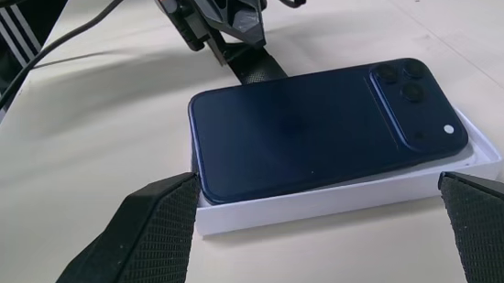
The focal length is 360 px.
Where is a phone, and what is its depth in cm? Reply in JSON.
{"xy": [346, 109], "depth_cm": 21.9}
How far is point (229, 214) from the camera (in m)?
0.18
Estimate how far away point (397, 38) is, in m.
0.36
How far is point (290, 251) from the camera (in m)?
0.18
